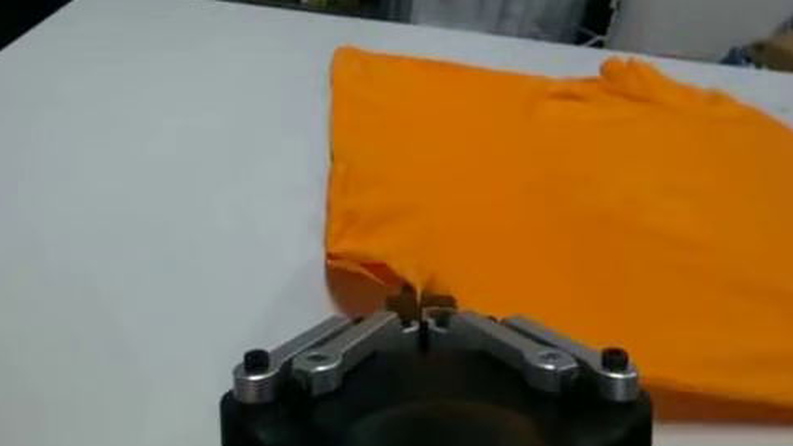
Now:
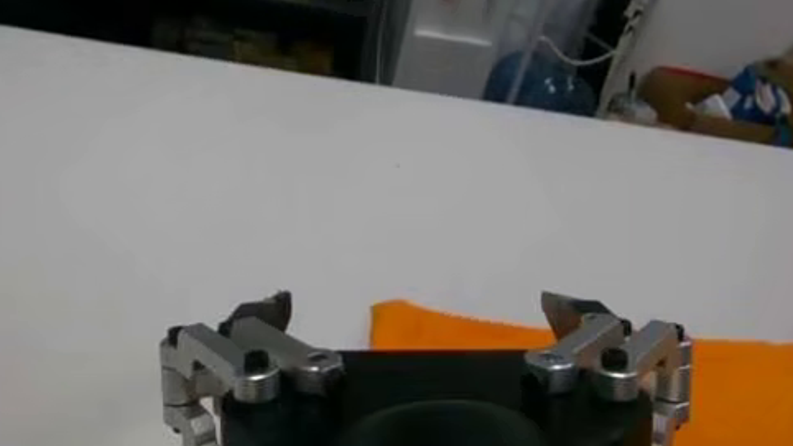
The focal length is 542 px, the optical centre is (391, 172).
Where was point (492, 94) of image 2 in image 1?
hidden
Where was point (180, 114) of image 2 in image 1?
[230, 28]
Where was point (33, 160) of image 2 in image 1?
[151, 44]
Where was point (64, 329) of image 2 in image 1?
[181, 99]
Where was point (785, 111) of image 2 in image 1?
hidden
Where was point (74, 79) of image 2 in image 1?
[166, 12]
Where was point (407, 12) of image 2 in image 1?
[410, 11]
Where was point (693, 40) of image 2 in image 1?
[681, 28]
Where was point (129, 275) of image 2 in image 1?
[209, 85]
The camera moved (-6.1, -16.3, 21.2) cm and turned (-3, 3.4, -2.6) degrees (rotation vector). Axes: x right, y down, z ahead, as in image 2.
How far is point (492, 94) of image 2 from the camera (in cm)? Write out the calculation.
Match in image 1: hidden, so can't triangulate
Depth by eye ≈ 178.7 cm
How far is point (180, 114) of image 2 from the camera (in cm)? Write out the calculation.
Match in image 1: (230, 28)
Lens distortion: small
Without the rotation = (230, 28) rotated by (3, -3.4, 2.6) degrees = (199, -14)
Shift in y = -14 − 114 = -128 px
Pixels from centre = -14 − 172 = -186 px
Depth = (focal length × move down − pixels from centre × move ahead) ÷ shift = (542 × (-16.3) − (-186) × 21.2) ÷ (-128) = (-8834.6 − (-3943.2)) ÷ (-128) = -4891.4 ÷ (-128) = 38.2 cm
